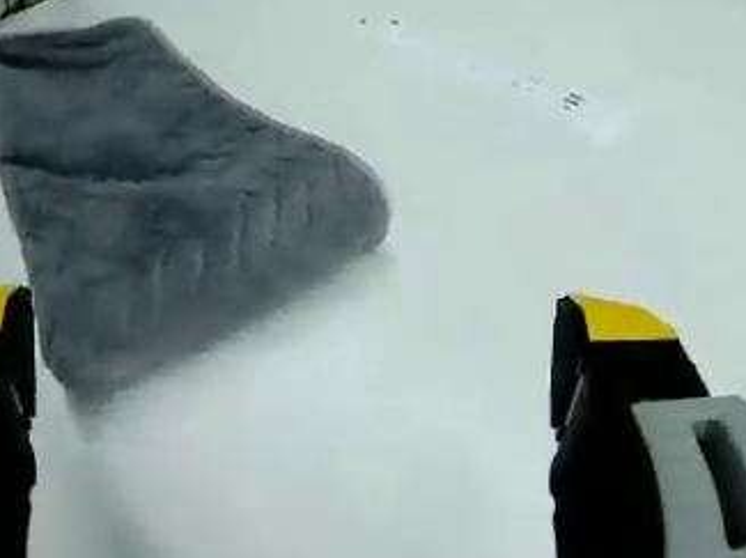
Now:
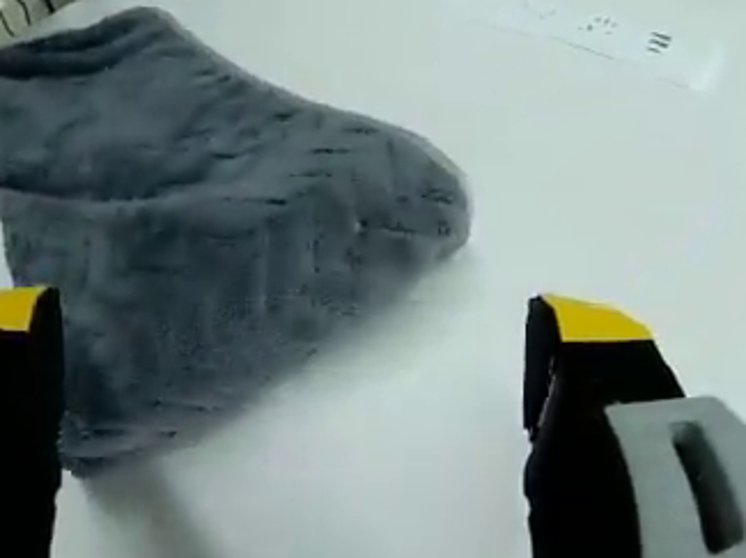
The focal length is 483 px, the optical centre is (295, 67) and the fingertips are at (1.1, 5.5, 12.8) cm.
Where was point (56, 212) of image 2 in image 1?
[63, 187]
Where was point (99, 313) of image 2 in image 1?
[109, 266]
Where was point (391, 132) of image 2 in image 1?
[337, 151]
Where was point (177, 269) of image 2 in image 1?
[169, 237]
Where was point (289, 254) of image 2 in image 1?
[256, 232]
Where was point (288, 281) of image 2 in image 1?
[254, 251]
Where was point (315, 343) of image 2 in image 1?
[271, 299]
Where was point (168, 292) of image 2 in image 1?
[165, 252]
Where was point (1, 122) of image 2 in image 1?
[9, 107]
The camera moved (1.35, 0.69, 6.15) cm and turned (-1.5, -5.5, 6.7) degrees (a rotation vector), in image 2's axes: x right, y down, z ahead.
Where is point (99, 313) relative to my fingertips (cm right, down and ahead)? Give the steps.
Match in image 1: (109, 266)
Lens distortion: too large to triangulate
Depth by eye ≈ 13.9 cm
Right of the camera ≈ -6.6 cm
Down from the camera ≈ 8.3 cm
Offset = (right, down, depth) - fingertips = (-6.6, 8.3, 13.9) - (1.1, 5.5, 12.8) = (-7.7, 2.8, 1.1) cm
Between the fingers? no
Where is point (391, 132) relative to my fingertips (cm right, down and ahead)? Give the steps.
Match in image 1: (337, 151)
Lens distortion: small
Corrected for the turn = (337, 151) rotated by (1.5, 5.5, -6.7) degrees = (393, 131)
Shift in x = 393 - 391 = 2 px, too small to triangulate
Depth by eye ≈ 17.1 cm
Right of the camera = (x - centre x) * depth / focal length = (391 - 295) * 17.1 / 483 = 3.4 cm
Down from the camera = (y - centre y) * depth / focal length = (132 - 67) * 17.1 / 483 = 2.3 cm
Offset = (right, down, depth) - fingertips = (3.4, 2.3, 17.1) - (1.1, 5.5, 12.8) = (2.3, -3.2, 4.3) cm
Between the fingers? no
